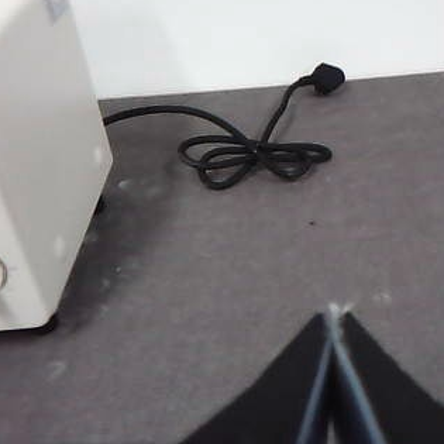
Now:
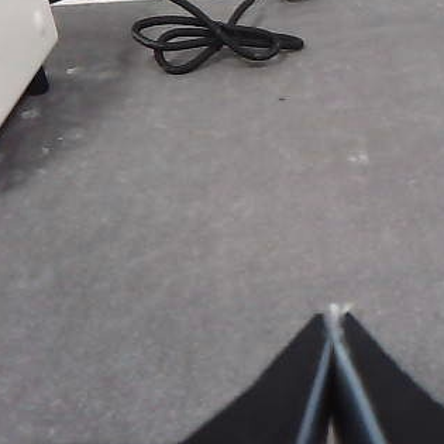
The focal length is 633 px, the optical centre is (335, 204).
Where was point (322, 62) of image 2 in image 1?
[348, 176]
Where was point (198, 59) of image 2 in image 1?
[236, 176]
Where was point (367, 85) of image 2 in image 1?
[389, 207]
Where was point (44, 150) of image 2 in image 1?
[105, 282]
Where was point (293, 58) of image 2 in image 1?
[322, 171]
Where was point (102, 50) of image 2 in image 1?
[148, 158]
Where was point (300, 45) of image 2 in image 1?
[329, 156]
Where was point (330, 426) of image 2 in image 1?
on the gripper
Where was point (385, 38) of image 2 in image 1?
[406, 147]
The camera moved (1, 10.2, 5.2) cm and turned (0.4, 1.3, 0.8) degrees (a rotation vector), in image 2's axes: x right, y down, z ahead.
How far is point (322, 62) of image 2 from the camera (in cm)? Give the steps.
In image 1: (348, 176)
Lens distortion: small
Corrected for the turn = (348, 176) rotated by (-0.4, -1.3, -0.8) degrees = (333, 180)
Shift in y = 180 - 62 = 118 px
Pixels from centre = 180 - 204 = -24 px
Depth = (focal length * move down - pixels from centre * move ahead) / shift = (633 * 10.2 - (-24) * 5.2) / 118 = (6456.6 - (-124.8)) / 118 = 6581.4 / 118 = 55.8 cm
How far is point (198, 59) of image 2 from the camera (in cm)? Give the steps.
In image 1: (236, 176)
Lens distortion: small
Corrected for the turn = (236, 176) rotated by (-0.4, -1.3, -0.8) degrees = (221, 182)
Shift in y = 182 - 59 = 123 px
Pixels from centre = 182 - 204 = -22 px
Depth = (focal length * move down - pixels from centre * move ahead) / shift = (633 * 10.2 - (-22) * 5.2) / 123 = (6456.6 - (-114.4)) / 123 = 6571 / 123 = 53.4 cm
